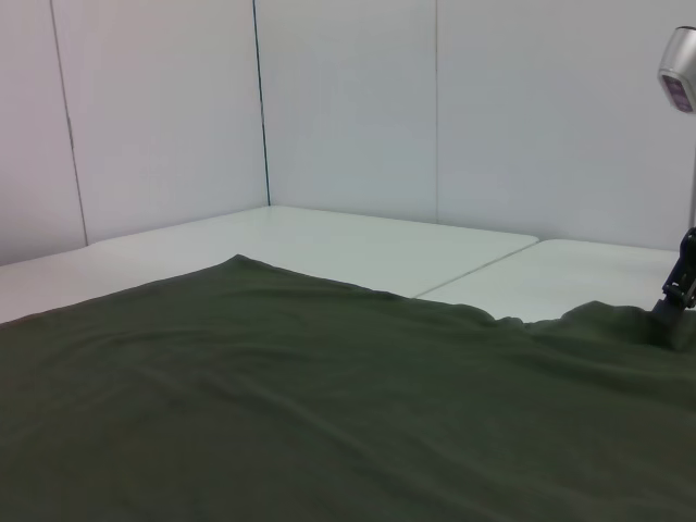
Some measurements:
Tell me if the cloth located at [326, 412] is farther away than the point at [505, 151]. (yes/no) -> no
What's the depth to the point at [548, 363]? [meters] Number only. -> 0.532
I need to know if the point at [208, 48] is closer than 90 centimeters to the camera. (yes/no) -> no
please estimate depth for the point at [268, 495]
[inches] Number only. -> 15.0
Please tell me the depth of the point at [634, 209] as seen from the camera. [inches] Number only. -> 35.2
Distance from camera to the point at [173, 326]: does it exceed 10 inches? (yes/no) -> yes
